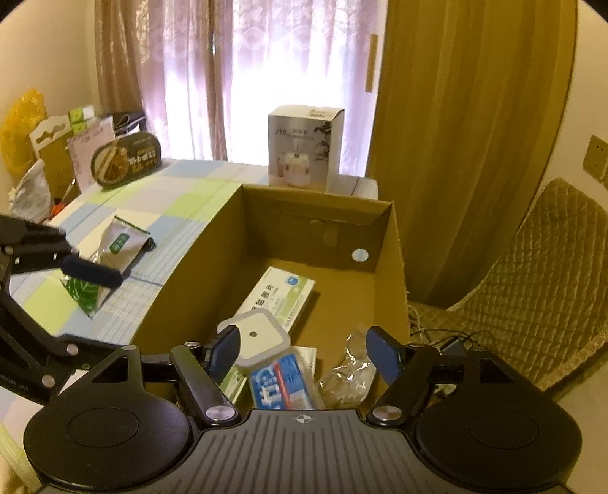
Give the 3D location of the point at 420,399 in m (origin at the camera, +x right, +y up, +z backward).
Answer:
(0.030, -0.035, -0.062)

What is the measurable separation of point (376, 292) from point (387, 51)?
1.691 ft

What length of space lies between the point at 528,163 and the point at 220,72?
1.450 metres

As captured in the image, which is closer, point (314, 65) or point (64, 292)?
point (64, 292)

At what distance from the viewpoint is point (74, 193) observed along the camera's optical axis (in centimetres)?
104.6

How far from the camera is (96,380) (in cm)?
6.0

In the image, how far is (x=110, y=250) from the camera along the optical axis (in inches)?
15.25

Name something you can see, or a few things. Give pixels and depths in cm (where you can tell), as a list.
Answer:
- cardboard box (391, 266)
- checked tablecloth (171, 205): 57.9 cm

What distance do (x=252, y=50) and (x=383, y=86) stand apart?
3.485 feet

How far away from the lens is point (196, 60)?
1209 millimetres

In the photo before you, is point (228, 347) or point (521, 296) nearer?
point (228, 347)

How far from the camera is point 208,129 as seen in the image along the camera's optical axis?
147.5 centimetres

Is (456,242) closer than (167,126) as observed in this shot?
Yes

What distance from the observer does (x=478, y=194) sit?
641mm

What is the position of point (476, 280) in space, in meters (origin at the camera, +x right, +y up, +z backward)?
(0.591, -0.060, -0.823)

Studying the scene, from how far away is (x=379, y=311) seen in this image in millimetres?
343

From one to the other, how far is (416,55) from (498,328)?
675mm

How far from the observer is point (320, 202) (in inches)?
14.68
